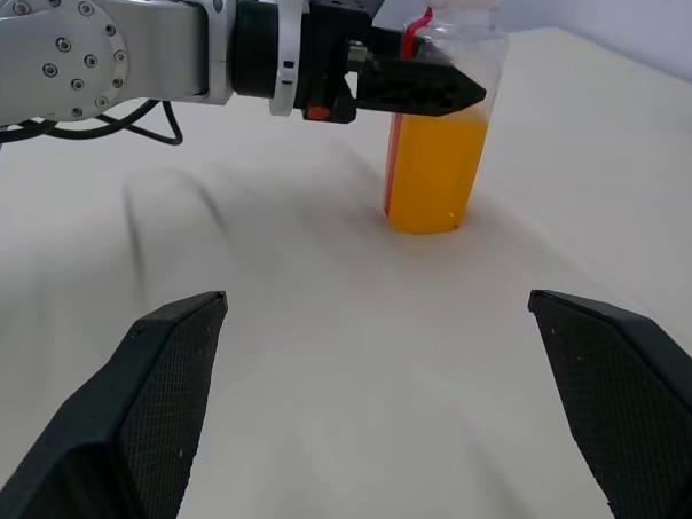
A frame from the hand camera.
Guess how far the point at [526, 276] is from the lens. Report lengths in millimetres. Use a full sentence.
The distance from the camera to the point at [526, 276] is 292 mm.

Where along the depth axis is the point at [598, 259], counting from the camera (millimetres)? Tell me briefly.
The point at [598, 259] sits 307 mm from the camera.

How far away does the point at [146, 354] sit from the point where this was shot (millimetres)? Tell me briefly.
The scene depth at the point at [146, 354] is 67 mm.

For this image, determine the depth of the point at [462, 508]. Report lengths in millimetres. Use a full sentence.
Along the camera's viewing axis, the point at [462, 508] is 183 mm out.

